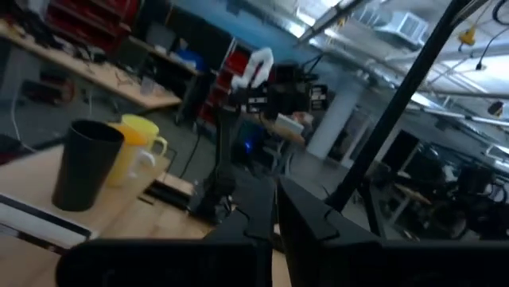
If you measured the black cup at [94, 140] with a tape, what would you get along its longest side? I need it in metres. ~0.138 m.
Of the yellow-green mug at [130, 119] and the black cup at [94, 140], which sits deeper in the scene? The yellow-green mug.
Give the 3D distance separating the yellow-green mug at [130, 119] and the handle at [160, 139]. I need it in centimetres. ~8.0 cm.
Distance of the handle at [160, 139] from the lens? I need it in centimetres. ~61.3 cm.
